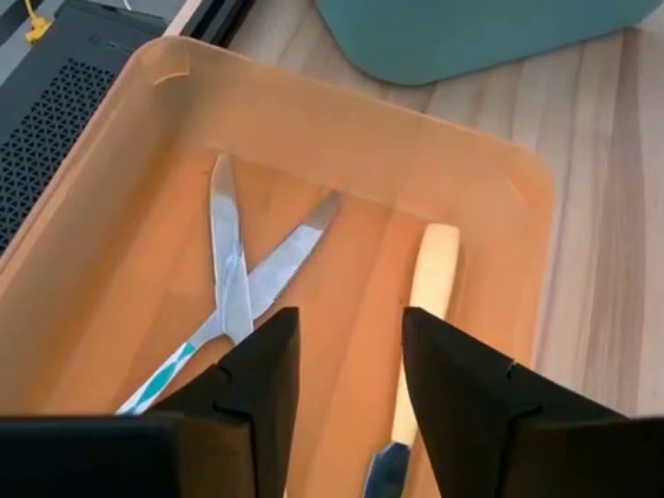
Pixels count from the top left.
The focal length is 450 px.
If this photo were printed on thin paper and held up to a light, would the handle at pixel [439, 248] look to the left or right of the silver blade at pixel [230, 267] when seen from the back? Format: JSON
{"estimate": "left"}
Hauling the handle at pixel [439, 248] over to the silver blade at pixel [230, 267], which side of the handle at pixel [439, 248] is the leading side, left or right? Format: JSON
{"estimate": "left"}
